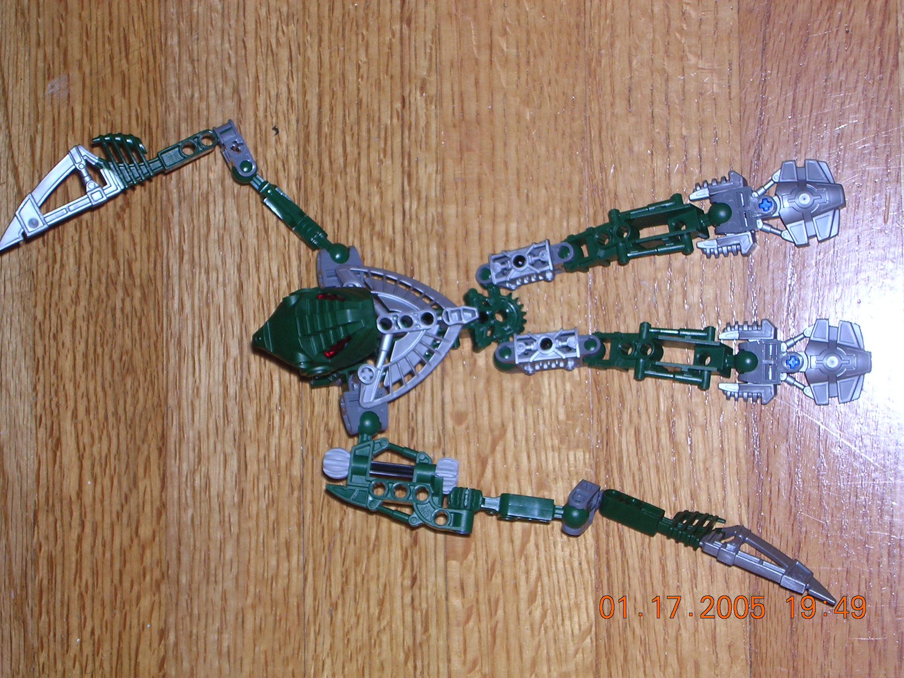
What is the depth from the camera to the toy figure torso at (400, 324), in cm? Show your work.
Opposite edges: (351, 246), (351, 434)
Physical span across the line of sight ≈ 7.0 cm
Span in the image = 434 − 246 = 188 px
Focal length ≈ 1880 px
Depth = focal length × physical span ÷ span in the image = 1880 × 7.0 ÷ 188 = 70.0 cm
